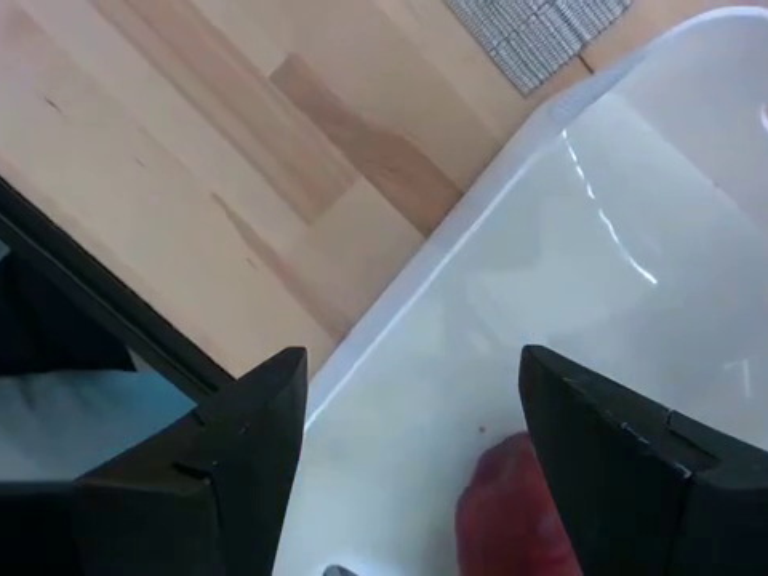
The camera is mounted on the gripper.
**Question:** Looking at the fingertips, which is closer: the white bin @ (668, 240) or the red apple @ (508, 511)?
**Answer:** red apple

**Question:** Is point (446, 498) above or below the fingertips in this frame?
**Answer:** below

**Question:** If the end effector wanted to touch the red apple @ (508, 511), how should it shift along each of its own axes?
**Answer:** right: 3.3 cm; down: 7.7 cm; forward: 4.3 cm

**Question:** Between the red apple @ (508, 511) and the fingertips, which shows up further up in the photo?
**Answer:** the fingertips

